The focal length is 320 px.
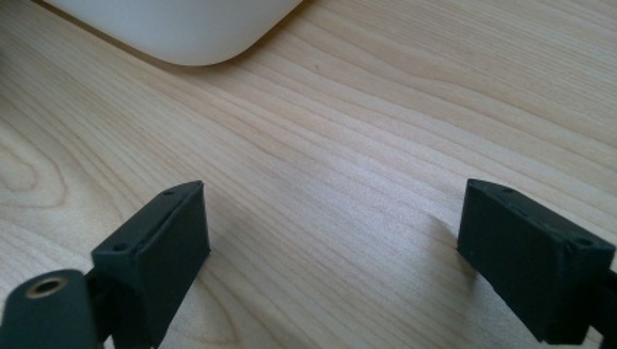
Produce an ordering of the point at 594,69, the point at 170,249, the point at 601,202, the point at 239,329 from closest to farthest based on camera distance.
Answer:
the point at 170,249 → the point at 239,329 → the point at 601,202 → the point at 594,69

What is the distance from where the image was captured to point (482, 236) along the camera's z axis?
80mm

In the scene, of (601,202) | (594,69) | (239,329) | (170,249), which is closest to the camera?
(170,249)

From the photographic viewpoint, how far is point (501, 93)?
0.137 meters

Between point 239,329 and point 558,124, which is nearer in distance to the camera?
point 239,329

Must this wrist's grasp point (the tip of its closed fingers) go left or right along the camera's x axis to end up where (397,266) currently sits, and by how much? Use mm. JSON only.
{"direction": "right", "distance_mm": 20}

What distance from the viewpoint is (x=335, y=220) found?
4.25 inches

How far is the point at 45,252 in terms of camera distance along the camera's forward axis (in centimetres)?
10.1

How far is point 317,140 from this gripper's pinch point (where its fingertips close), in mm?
23

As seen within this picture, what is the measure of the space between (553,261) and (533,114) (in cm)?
9.4

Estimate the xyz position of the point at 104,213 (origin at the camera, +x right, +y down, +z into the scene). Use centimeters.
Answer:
(-7.0, 1.3, 10.8)

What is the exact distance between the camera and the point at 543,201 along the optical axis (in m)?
0.113

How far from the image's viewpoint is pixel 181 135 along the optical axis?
0.405 ft

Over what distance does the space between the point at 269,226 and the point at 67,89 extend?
0.109 meters

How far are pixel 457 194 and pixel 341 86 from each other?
0.065m

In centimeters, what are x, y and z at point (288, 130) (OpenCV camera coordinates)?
(-0.8, -1.7, 12.6)

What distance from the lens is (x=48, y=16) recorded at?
157mm

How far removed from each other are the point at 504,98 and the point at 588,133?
3.4 centimetres

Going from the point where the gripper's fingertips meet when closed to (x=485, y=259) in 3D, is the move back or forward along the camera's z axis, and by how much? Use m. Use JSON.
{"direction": "back", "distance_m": 0.033}

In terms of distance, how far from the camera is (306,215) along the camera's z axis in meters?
0.109

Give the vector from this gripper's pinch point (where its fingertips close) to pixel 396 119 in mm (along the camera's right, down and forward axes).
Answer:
(27, -29, 17)

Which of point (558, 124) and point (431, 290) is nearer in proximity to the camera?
point (431, 290)

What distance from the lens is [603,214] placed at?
4.36 inches

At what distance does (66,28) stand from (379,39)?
0.152 m

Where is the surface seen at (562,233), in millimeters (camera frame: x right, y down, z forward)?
(50, 12, 61)

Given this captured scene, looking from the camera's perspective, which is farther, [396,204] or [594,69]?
[594,69]

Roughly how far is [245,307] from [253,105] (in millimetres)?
78
